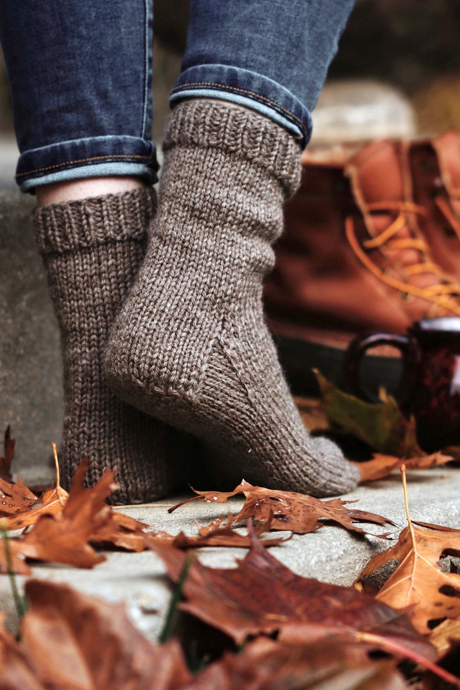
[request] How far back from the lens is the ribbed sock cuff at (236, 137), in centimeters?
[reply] 70.2
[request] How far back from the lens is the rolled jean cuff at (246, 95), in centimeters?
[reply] 69.8
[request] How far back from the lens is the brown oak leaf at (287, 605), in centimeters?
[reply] 51.6
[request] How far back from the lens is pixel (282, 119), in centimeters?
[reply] 71.0
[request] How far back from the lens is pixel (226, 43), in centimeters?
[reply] 69.7
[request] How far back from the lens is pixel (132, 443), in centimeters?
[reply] 74.6
